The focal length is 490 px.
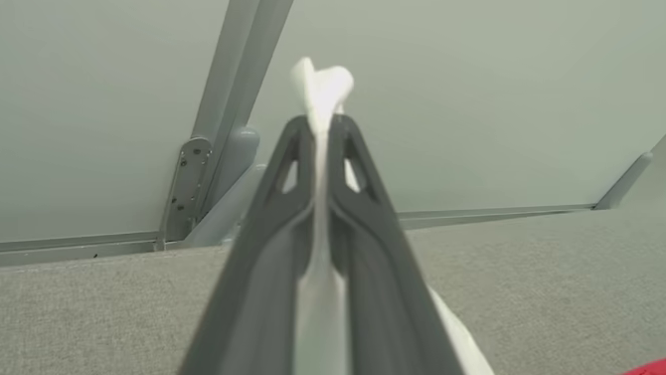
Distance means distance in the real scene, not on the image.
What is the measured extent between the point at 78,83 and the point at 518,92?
0.58 meters

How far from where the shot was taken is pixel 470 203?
2.887 ft

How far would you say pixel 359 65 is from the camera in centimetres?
55.8

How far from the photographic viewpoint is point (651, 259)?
0.53 meters

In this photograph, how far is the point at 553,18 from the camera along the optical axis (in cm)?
63.1

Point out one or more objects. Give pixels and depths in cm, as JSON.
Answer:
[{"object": "grey metal post", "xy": [264, 14], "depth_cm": 46.0}]

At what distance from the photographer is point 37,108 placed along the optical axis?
429 millimetres

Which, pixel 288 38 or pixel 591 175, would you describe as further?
pixel 591 175

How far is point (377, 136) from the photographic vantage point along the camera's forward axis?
65.8 centimetres

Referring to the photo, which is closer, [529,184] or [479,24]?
[479,24]

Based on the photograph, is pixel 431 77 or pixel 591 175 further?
pixel 591 175

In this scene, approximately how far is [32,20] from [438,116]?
1.665 feet

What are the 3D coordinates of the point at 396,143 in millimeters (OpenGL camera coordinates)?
(89, 63, -687)

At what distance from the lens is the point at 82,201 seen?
1.727 ft

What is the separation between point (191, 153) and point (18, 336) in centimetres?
34.6

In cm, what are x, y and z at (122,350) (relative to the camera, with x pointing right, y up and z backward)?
(-9.5, -7.4, -22.8)

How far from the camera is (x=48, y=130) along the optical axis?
1.477 ft

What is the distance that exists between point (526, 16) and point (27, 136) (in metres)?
0.59
